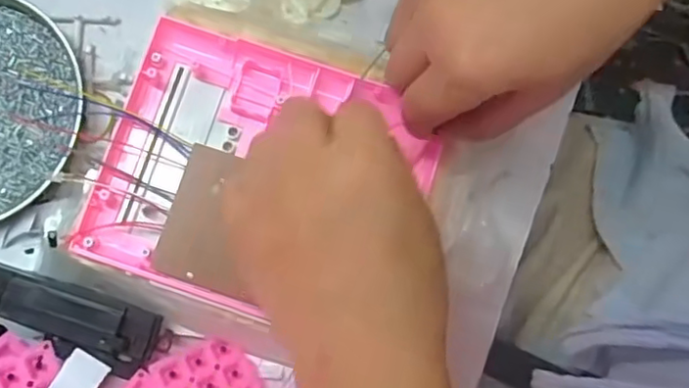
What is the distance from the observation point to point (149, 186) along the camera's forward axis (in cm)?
31.9

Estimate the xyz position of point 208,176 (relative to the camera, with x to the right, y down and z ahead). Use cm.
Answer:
(-7.0, -0.9, 32.4)

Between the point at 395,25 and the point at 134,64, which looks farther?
the point at 134,64

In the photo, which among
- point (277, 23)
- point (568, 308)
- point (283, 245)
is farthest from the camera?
point (568, 308)

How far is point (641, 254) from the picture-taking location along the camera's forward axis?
15.81 inches

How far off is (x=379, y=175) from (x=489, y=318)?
0.530 ft

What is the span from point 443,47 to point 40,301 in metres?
0.224

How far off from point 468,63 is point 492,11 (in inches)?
0.80

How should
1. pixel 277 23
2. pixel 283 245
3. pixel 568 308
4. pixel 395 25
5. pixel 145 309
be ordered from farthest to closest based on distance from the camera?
pixel 568 308 > pixel 277 23 > pixel 145 309 > pixel 395 25 > pixel 283 245

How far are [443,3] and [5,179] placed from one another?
0.807ft

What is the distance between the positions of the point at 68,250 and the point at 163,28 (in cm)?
12.5

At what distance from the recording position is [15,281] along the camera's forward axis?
0.302 m

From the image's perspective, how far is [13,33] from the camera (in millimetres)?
335

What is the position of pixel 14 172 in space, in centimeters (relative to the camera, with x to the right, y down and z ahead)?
(-18.2, -1.1, 33.1)

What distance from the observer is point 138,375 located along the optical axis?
32.4cm

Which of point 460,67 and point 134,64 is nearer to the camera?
point 460,67

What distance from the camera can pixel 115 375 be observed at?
32.2 cm

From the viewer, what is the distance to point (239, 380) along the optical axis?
1.109 ft

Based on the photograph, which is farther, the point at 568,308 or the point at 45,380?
the point at 568,308

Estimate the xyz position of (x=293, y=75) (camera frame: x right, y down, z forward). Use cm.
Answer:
(-2.7, -6.3, 33.5)

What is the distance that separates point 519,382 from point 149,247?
0.798 ft

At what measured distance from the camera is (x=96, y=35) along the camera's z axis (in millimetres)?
362

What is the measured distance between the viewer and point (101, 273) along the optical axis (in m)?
0.313
